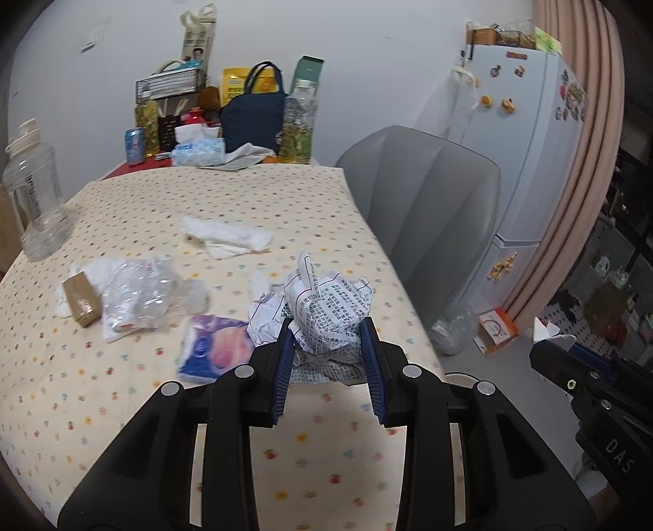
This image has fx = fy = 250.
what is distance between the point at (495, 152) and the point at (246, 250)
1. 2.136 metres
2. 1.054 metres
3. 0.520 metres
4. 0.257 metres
2
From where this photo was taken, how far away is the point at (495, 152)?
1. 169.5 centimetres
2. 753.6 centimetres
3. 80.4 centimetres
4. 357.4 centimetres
3
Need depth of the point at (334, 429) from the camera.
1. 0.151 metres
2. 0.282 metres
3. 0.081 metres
1
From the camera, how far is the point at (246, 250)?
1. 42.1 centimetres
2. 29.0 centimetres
2
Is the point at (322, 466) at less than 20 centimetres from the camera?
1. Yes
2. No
1
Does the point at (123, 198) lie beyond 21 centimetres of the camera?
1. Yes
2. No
1
